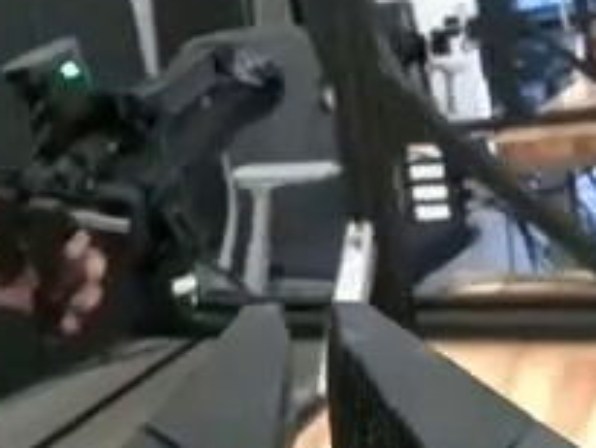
Between the spot at x=364, y=344 and the spot at x=123, y=423, which is nearer the lens?
Answer: The spot at x=364, y=344
What's the distance to the spot at x=260, y=434 from the camera position? In meters, please.
Answer: 0.07 metres
Does the camera see the spot at x=236, y=228 at a greater distance than the spot at x=106, y=379? Reply YES or NO.
Answer: NO
